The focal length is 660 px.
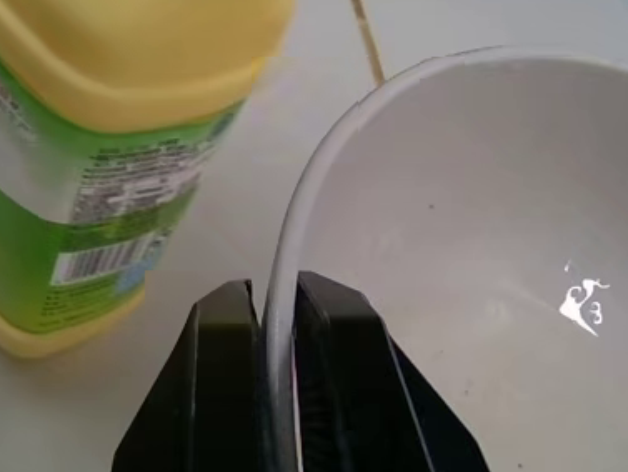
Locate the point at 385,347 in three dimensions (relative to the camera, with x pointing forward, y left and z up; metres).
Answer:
(0.074, -0.008, -0.012)

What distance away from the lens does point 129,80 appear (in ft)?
0.373

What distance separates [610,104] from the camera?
0.457ft

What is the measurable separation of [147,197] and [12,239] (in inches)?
1.55

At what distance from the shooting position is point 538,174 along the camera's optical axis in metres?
0.148

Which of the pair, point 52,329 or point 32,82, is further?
point 52,329

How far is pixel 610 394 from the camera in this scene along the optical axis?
153 millimetres

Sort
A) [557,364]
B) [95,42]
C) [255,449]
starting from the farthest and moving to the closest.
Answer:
[557,364]
[95,42]
[255,449]

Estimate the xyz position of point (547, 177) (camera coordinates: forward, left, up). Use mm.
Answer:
(149, -50, 13)

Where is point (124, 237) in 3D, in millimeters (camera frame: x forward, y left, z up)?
(157, 46, 0)

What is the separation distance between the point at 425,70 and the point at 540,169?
0.144 ft

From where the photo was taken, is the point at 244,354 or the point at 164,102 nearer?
the point at 244,354

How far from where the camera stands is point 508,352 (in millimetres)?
148

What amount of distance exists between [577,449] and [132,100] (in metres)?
0.115

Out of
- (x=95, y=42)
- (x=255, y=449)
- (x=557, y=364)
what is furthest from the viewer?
(x=557, y=364)

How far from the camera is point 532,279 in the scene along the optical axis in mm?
155

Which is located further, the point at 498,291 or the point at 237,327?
the point at 498,291

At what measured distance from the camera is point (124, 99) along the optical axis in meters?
0.116

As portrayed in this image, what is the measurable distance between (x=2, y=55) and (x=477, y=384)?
11.5 centimetres

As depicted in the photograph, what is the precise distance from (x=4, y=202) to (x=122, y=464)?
0.345 feet

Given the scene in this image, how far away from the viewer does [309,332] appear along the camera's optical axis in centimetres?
7.9

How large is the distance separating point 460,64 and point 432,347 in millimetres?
57

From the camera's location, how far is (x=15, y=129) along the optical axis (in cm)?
12.8
